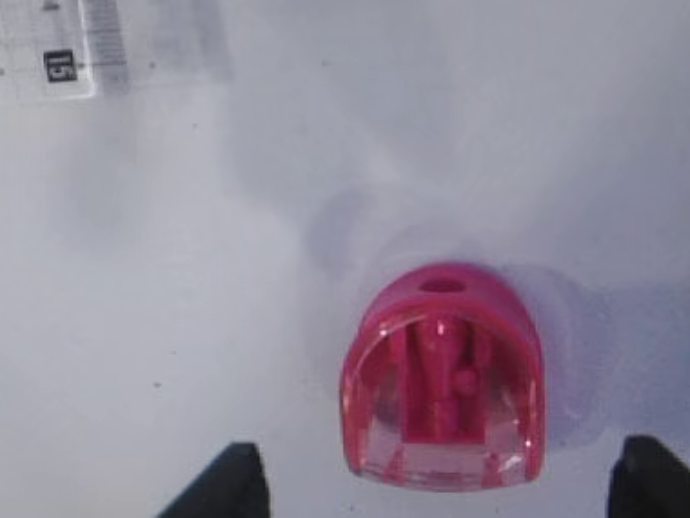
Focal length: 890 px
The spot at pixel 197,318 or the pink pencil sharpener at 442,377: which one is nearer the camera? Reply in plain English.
The pink pencil sharpener at 442,377 is the nearer one.
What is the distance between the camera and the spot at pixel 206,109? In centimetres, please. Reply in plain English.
Roughly 16.4 centimeters from the viewpoint.
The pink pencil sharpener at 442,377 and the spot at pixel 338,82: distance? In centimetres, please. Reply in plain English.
Looks like 5.4 centimeters.
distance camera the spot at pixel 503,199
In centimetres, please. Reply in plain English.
I'd say 15.7 centimeters.
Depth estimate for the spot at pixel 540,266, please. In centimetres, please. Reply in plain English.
About 16.0 centimeters from the camera.
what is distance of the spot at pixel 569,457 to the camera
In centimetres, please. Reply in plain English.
17.1 centimeters.
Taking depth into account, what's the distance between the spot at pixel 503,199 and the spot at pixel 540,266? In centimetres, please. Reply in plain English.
Around 1.4 centimeters, point to point.
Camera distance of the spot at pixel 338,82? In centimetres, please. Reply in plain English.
It's about 15.7 centimeters away.
